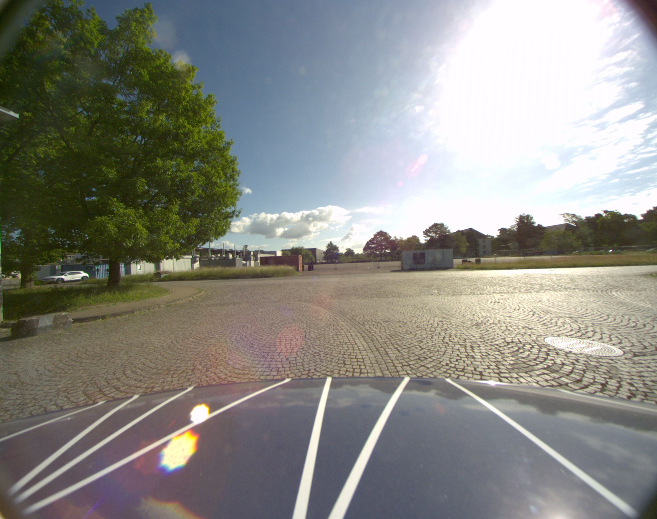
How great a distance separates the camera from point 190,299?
1119cm

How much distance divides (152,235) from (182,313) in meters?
5.02

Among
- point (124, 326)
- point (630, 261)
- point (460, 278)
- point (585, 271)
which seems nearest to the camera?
point (124, 326)

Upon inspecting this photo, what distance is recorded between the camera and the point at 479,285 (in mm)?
11148

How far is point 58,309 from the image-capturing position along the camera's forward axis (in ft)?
25.1

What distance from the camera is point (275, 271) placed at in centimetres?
2823

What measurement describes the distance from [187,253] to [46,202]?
738cm

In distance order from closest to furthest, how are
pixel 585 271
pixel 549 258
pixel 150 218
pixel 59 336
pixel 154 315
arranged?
pixel 59 336 < pixel 154 315 < pixel 150 218 < pixel 585 271 < pixel 549 258

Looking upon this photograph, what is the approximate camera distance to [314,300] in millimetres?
9878

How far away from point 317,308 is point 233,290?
937cm

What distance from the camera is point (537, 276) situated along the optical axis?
14468 millimetres

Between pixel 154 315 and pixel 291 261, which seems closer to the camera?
pixel 154 315

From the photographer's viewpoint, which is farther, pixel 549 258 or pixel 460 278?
pixel 549 258

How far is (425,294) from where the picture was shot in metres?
9.39

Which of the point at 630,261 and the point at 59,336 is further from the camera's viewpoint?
the point at 630,261

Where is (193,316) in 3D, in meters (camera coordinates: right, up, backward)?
(-4.37, -1.75, -7.40)

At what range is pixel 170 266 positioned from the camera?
51.4 m

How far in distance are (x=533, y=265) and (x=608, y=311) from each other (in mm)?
23705

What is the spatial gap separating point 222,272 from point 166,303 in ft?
66.7

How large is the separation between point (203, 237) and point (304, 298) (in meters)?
7.93

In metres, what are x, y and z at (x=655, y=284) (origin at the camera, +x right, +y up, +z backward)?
(13.54, -0.93, -9.58)

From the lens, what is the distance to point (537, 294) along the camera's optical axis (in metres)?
8.30

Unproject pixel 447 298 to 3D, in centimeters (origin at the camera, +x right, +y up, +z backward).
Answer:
(436, -135, -855)
